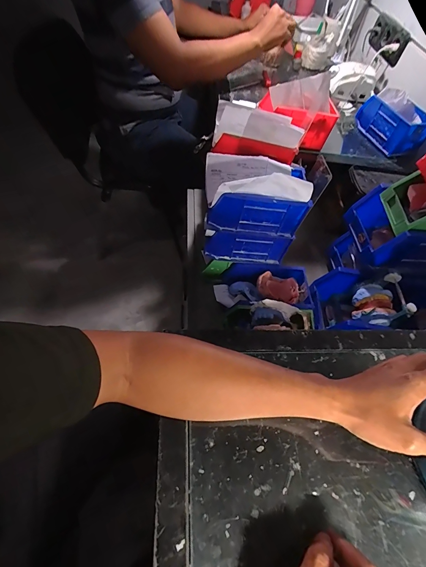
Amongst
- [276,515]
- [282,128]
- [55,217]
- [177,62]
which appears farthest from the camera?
[55,217]

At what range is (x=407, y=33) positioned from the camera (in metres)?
0.770

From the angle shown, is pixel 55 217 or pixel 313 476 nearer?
pixel 313 476

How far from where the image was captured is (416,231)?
0.493 metres

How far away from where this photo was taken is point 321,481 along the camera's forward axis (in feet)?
1.037

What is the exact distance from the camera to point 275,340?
400 mm

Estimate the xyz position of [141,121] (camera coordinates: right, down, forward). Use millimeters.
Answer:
(-230, -525, 921)

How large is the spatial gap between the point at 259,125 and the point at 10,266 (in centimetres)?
135.1

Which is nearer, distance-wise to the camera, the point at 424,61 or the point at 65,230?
the point at 424,61

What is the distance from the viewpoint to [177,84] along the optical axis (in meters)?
0.838

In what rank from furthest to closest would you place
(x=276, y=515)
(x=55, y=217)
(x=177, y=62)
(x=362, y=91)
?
(x=55, y=217) → (x=362, y=91) → (x=177, y=62) → (x=276, y=515)

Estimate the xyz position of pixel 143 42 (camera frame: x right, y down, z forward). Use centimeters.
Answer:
(-16.3, -56.7, 66.5)

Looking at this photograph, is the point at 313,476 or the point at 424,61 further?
the point at 424,61

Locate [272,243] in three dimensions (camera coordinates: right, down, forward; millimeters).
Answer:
(116, -78, 557)

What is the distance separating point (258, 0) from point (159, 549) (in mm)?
1508

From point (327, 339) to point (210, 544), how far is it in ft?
0.897

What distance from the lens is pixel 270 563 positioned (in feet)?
0.903

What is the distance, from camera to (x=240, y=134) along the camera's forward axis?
0.543 m

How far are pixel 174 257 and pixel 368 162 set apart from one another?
990mm

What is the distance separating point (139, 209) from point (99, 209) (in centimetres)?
18.6

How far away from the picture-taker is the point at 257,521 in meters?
0.291

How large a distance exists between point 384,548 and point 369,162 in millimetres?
745

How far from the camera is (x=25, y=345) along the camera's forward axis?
0.733ft
